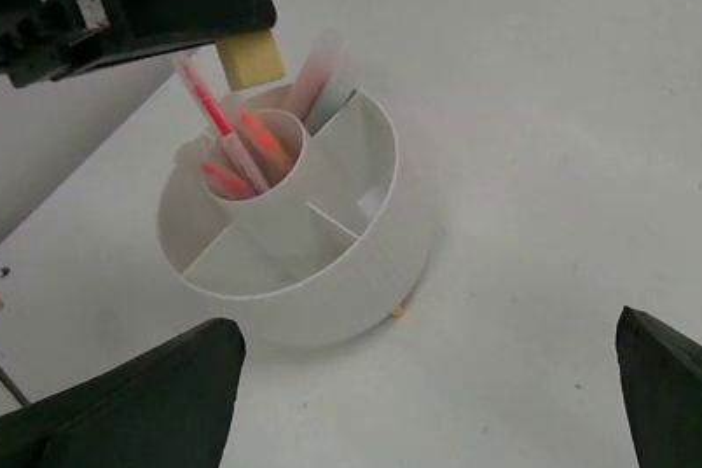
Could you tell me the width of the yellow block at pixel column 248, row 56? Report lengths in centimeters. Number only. 2
